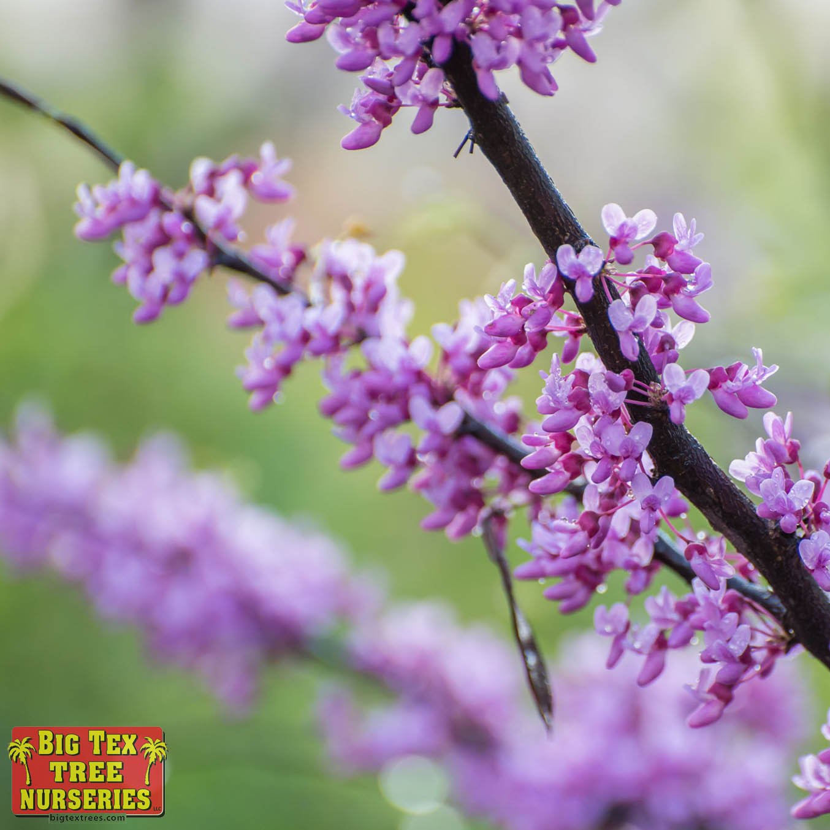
* **the purple flower seen at (115, 203) width estimate:** 1 cm.
* **the thin twig seen at (521, 628) depth estimate:** 21 cm.
* **the out-of-focus flower cluster seen at (176, 222) maximum length:** 4 cm.
